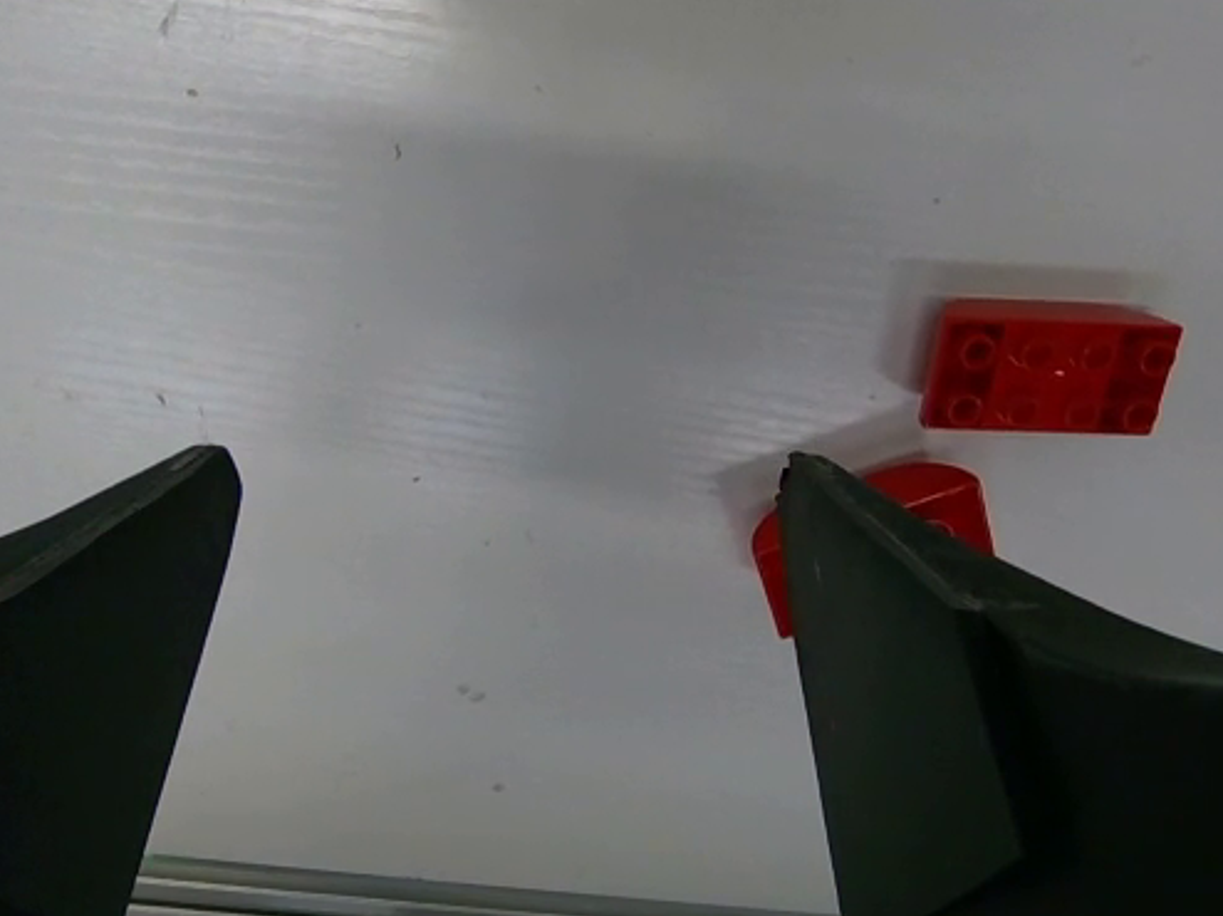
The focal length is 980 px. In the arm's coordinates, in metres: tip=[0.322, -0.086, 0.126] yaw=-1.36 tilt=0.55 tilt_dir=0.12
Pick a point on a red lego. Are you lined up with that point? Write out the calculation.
Red lego: at (1050, 367)
Spot straight below the gripper: (485, 288)
Offset right in the picture ≈ 0.147 m
Offset up in the picture ≈ -0.016 m
Picture right, in the arm's axes = (cos(yaw), sin(yaw)) = (cos(-1.36), sin(-1.36)) = (0.209, -0.978)
Picture up, in the arm's axes = (-sin(yaw), cos(yaw)) = (0.978, 0.209)
Move = offset right * picture right + offset up * picture up = 0.147 * (0.209, -0.978) + (-0.016) * (0.978, 0.209) = (0.015, -0.147) m
New position = tip + move = (0.322, -0.086) + (0.015, -0.147) = (0.337, -0.233) m
Length of the move = sqrt(0.015^2 + (-0.147)^2) = 0.148 m
Lined up (within 0.02 m)? 0.148 >= 0.02, so no
